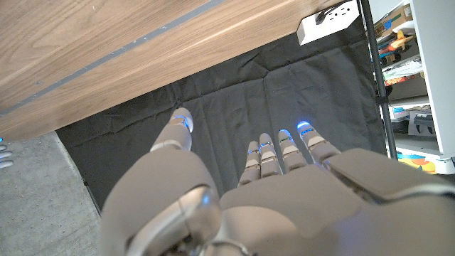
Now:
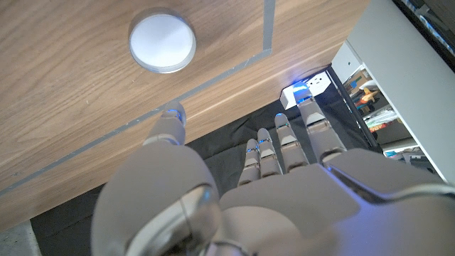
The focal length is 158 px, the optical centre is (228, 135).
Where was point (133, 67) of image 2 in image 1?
out of view
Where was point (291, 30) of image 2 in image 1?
out of view
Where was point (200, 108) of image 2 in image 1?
[210, 32]
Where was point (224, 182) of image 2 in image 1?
[227, 116]
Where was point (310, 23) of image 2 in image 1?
out of view
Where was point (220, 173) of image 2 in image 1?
[224, 107]
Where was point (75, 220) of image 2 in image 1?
[94, 135]
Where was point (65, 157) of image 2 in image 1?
[79, 71]
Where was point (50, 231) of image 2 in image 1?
[75, 141]
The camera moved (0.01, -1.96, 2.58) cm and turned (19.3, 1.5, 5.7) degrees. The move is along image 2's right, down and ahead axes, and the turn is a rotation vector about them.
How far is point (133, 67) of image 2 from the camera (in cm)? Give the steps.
Match in image 1: out of view, so can't triangulate
Depth by eye ≈ 22.2 cm
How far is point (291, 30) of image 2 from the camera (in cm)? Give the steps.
Match in image 1: out of view, so can't triangulate
Depth by eye ≈ 26.4 cm
